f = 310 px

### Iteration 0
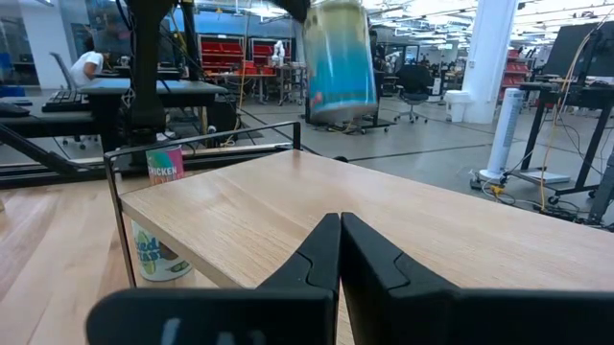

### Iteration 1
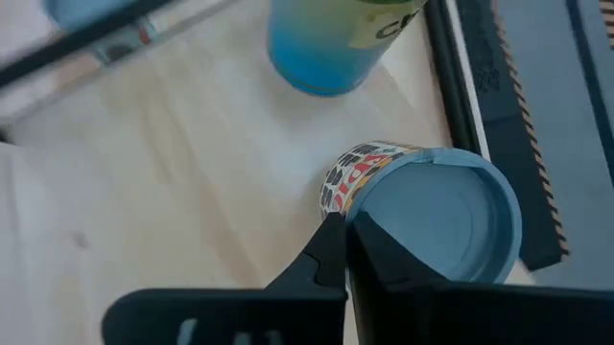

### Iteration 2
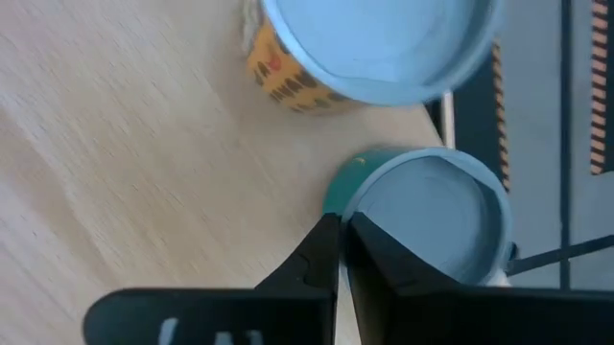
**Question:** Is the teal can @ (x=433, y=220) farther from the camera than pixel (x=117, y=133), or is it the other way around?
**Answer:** pixel (x=117, y=133)

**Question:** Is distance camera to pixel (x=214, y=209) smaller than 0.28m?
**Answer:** Yes.

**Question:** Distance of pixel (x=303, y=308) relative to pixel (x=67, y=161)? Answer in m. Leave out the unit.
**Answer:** 0.16

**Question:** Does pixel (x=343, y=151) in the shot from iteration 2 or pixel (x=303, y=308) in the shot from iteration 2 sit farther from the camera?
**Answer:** pixel (x=343, y=151) in the shot from iteration 2

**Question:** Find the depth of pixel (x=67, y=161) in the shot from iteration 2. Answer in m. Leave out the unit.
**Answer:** 0.15

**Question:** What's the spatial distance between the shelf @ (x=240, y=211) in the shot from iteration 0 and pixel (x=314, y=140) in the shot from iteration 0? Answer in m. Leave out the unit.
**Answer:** 3.79

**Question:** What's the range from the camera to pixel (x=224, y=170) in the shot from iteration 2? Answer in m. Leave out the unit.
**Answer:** 0.17

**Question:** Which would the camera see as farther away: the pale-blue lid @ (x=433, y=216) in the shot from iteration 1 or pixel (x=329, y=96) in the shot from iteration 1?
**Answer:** pixel (x=329, y=96) in the shot from iteration 1

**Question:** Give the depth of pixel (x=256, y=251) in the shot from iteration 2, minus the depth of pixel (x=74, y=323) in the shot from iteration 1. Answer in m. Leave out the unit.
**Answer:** -0.10

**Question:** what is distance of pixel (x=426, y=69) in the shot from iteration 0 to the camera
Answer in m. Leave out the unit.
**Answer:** 4.76

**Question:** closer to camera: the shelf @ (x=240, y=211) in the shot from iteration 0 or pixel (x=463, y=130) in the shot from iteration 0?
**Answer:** shelf @ (x=240, y=211) in the shot from iteration 0

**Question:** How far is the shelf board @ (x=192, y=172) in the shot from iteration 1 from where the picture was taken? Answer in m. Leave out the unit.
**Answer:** 0.17

